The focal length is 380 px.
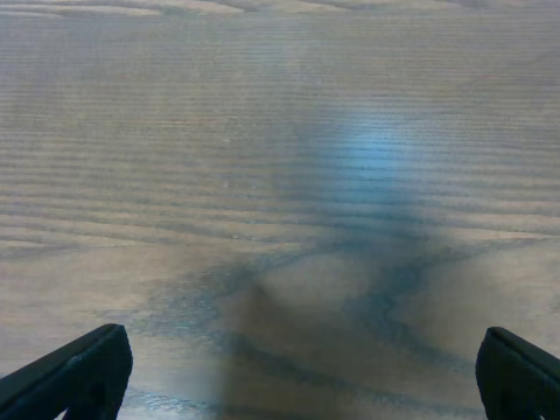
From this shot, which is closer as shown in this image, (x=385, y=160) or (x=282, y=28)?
(x=385, y=160)

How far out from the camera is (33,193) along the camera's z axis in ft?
0.739

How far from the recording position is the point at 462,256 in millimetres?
190

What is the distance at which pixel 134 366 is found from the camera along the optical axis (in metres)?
0.180

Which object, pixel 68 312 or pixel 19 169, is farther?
pixel 19 169

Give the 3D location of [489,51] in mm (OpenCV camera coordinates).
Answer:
(141, -107, 246)

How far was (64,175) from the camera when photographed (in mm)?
229

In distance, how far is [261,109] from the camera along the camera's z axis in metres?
0.239

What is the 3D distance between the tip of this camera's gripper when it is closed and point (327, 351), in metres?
0.089

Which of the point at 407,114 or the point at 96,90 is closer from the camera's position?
the point at 407,114

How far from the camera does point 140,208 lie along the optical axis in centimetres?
21.6

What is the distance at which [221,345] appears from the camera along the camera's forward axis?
0.181 m

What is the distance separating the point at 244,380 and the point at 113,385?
0.093 m

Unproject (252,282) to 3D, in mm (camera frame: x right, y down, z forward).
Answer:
(-14, 37, 193)

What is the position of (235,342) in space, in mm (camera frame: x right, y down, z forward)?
(-21, 63, 181)

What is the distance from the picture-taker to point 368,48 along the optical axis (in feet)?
0.836

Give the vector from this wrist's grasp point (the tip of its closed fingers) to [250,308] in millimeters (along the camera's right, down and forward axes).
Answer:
(-19, 15, 92)

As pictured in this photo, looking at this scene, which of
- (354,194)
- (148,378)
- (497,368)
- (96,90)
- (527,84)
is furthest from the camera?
(96,90)

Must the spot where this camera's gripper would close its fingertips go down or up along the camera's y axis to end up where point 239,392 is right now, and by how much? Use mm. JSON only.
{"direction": "down", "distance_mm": 49}

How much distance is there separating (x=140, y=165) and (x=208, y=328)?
10.5 cm

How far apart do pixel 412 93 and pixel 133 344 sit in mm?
213

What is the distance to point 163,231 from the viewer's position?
209 mm

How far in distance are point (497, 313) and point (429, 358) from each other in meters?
0.041

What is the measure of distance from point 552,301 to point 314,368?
0.395ft

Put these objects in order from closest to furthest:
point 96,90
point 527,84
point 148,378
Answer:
point 148,378 < point 527,84 < point 96,90

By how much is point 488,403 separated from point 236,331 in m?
0.120

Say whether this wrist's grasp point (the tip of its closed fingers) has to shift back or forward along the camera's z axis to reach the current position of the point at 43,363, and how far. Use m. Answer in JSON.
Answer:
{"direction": "back", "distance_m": 0.022}
